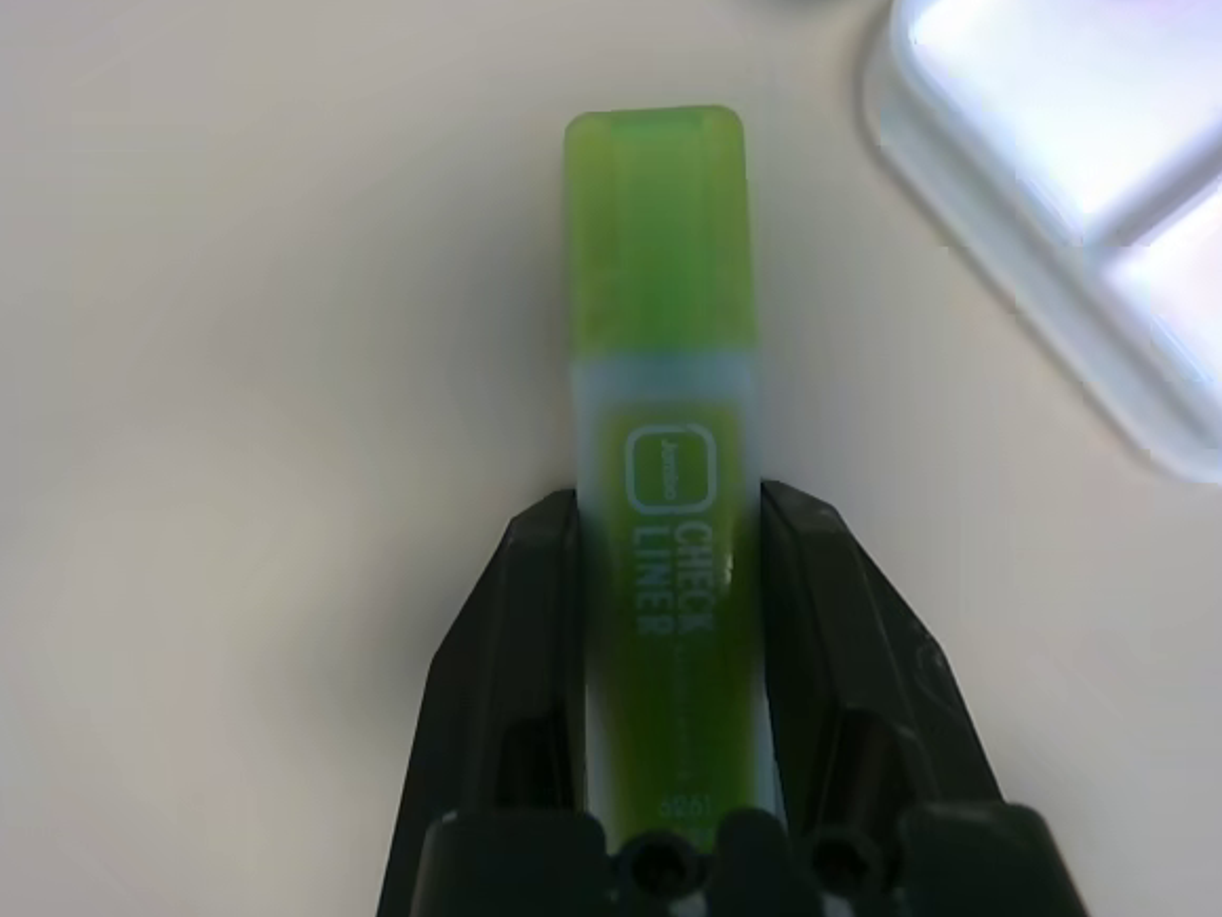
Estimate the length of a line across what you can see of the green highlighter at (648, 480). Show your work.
Actual span ~ 2.3 cm
Opposite edges: (579, 483), (758, 477)
Span in pixels = sqrt((758 - 579)**2 + (483 - 477)**2) = 179 px
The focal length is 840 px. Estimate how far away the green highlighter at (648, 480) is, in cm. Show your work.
Depth = focal length * actual span / span in pixels = 840 * 2.3 / 179 = 10.8 cm
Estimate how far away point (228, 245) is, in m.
0.134
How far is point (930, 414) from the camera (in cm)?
12.5
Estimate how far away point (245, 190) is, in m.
0.134
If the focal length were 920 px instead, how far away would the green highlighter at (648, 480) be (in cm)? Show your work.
Depth = focal length * actual span / span in pixels = 920 * 2.3 / 179 = 11.8 cm
